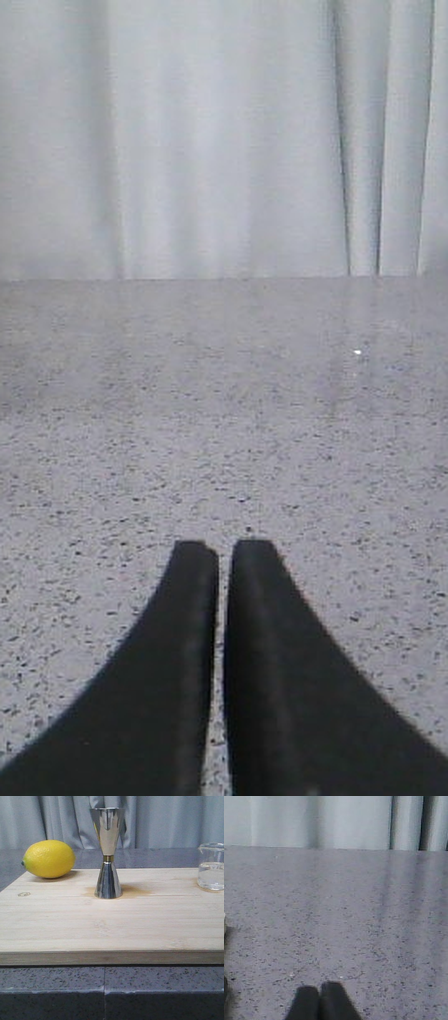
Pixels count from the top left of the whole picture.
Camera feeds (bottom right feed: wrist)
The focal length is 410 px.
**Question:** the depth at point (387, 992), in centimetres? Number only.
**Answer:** 30.6

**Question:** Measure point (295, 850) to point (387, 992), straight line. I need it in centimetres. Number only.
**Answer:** 42.1

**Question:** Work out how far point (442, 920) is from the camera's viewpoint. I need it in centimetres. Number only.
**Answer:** 43.7

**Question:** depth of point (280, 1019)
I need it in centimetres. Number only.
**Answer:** 27.0

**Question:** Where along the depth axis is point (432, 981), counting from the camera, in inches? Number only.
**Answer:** 12.8

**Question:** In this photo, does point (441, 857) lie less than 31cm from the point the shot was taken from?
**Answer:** no

